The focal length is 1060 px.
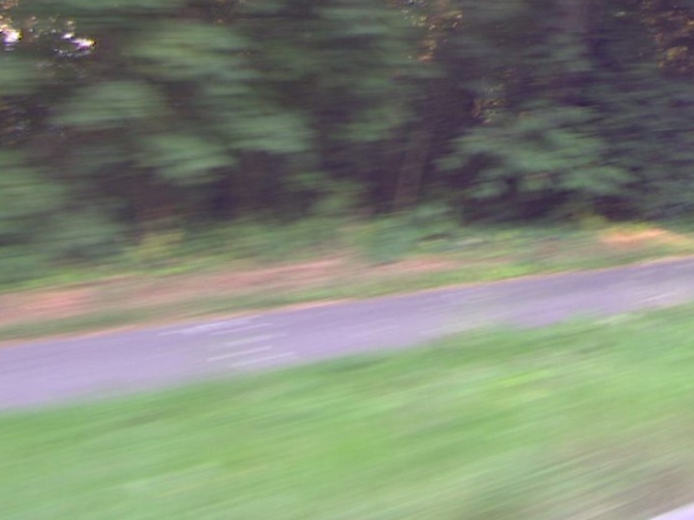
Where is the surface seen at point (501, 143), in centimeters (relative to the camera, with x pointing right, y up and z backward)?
(178, 128, -1199)

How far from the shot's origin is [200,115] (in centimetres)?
1011

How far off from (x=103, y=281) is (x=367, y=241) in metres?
2.78

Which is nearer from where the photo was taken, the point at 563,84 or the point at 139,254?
the point at 139,254

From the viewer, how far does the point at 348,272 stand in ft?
31.3

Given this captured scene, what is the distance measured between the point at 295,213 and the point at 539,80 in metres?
3.90

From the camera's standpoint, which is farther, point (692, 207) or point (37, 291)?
point (692, 207)

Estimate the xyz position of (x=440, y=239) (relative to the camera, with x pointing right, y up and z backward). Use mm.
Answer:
(1002, 216, -11184)

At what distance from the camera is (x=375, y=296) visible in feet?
29.1

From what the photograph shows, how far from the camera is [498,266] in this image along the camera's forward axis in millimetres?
10039

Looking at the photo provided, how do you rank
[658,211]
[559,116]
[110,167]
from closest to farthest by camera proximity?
[110,167] < [559,116] < [658,211]

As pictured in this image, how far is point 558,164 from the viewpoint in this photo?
12582 mm

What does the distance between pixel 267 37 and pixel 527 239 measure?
370 cm

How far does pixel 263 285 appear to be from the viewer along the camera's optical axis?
29.3ft

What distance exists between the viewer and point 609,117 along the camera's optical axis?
12285 millimetres

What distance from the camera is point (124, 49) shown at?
893 centimetres

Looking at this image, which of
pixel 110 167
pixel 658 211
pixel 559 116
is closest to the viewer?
pixel 110 167

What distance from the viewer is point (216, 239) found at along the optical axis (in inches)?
414

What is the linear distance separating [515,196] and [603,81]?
1698mm

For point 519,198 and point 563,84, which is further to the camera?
point 519,198

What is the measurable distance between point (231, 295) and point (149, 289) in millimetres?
704

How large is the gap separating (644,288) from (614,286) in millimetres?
277

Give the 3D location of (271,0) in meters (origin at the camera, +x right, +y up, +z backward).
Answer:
(-0.67, 2.20, -9.23)
